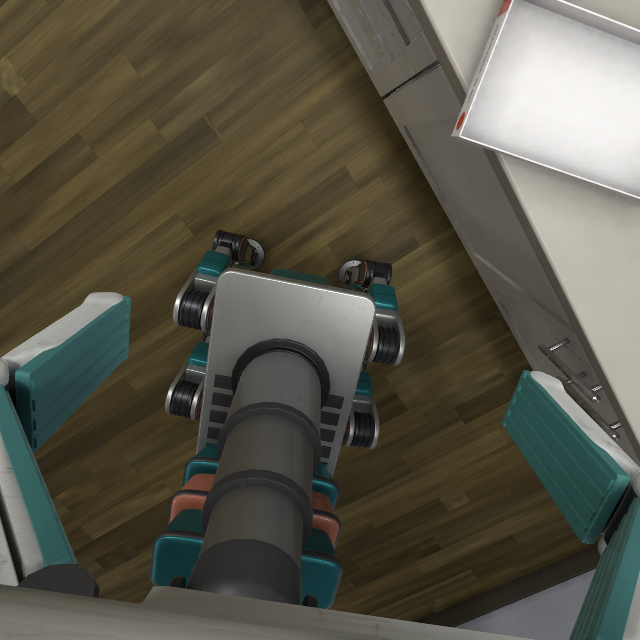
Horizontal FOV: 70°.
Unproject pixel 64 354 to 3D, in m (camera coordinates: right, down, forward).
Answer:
(-0.068, 0.009, 0.123)

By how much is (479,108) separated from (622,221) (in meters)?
0.18

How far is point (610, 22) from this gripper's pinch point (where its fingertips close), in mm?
395

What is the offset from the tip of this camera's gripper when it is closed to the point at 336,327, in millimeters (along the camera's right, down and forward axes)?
(29, -1, 703)

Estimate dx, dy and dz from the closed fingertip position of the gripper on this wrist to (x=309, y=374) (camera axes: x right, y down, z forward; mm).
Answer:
(-21, 84, 670)

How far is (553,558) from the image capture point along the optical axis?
1844 mm

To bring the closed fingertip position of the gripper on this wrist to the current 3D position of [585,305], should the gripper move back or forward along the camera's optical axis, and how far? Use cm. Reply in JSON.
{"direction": "forward", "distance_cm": 31.0}

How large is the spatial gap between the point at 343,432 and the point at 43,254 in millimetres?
1079

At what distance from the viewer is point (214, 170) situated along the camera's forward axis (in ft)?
4.27

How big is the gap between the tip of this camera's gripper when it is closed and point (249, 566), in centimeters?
37.4

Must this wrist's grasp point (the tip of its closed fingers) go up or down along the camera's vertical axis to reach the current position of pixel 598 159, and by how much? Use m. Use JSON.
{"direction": "up", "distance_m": 0.165}

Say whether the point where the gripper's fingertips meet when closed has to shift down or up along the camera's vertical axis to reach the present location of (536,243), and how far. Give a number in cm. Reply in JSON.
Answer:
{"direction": "up", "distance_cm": 9.4}

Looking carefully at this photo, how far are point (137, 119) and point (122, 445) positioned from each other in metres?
1.10

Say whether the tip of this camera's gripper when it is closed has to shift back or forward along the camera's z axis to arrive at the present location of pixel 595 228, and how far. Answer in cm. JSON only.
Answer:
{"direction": "forward", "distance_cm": 28.0}

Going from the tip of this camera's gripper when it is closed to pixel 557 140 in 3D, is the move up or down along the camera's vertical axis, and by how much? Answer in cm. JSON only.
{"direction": "up", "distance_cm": 18.0}

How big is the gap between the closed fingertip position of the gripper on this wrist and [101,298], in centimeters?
8.0

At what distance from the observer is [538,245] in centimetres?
46.8

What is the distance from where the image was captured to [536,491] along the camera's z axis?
1.72 meters

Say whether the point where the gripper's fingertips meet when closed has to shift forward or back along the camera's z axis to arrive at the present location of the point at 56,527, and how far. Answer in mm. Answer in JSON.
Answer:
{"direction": "back", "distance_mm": 99}

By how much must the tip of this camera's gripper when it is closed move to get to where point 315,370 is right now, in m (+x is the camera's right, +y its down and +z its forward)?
(-0.011, 0.081, 0.710)
